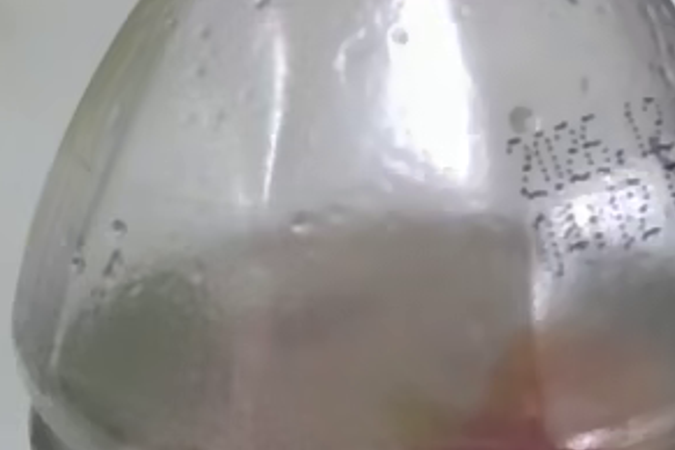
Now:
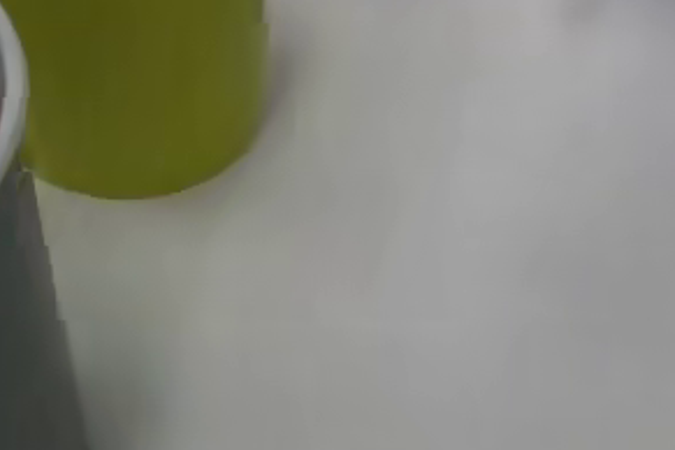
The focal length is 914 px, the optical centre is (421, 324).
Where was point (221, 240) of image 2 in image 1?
out of view
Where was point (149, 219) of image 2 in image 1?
out of view
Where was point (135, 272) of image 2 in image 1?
out of view
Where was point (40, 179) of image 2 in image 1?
out of view
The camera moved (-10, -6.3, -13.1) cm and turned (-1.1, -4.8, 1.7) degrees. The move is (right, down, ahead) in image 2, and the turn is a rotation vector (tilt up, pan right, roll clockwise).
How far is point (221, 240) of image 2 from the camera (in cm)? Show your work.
Same point in image 1: out of view, so can't triangulate
Depth ~ 52.5 cm
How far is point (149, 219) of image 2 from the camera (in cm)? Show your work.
Same point in image 1: out of view, so can't triangulate
Depth ~ 53.1 cm
